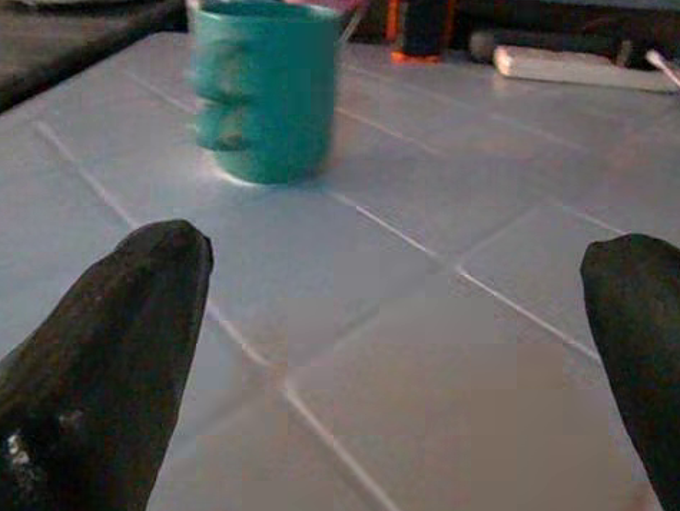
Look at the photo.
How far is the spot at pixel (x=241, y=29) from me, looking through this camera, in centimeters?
27.4 centimeters
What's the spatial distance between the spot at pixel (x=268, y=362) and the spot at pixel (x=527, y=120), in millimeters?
353 millimeters
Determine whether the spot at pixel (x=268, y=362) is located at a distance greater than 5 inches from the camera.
Yes
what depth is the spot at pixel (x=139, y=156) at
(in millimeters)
360 millimeters
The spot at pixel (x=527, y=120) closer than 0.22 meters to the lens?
No
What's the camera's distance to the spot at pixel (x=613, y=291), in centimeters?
9.0 centimeters
